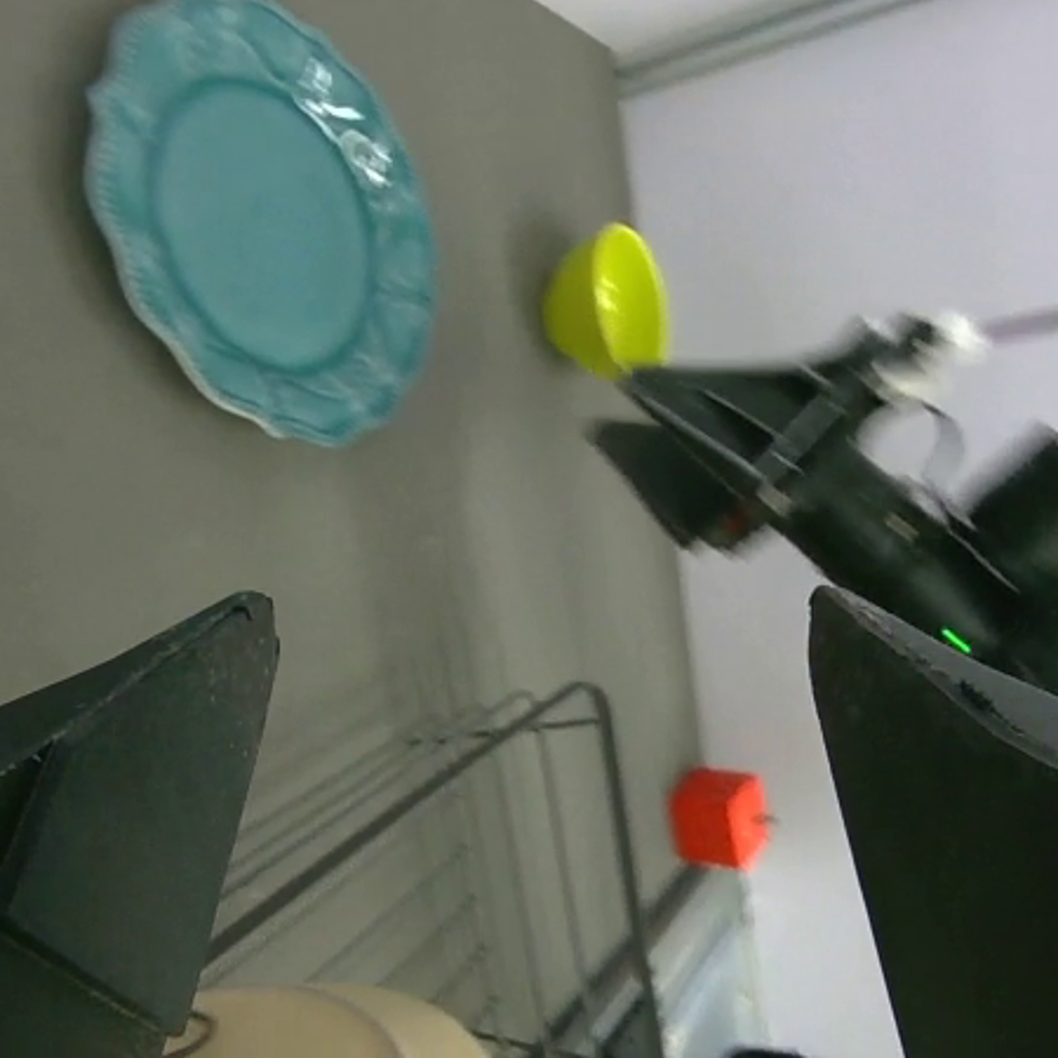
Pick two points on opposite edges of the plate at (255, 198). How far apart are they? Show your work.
True span ≈ 20.1 cm
Opposite edges: (152, 5), (372, 425)
Span in pixels = √((372 − 152)² + (425 − 5)²) = 474 px
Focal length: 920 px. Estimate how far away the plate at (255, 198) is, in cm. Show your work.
Distance from the camera = focal length × true span ÷ span in pixels = 920 × 20.1 ÷ 474 = 39.0 cm
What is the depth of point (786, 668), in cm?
82.5
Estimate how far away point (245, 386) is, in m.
0.395
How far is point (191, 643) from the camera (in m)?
0.118
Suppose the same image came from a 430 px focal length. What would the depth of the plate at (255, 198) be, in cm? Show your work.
Distance from the camera = focal length × true span ÷ span in pixels = 430 × 20.1 ÷ 474 = 18.2 cm
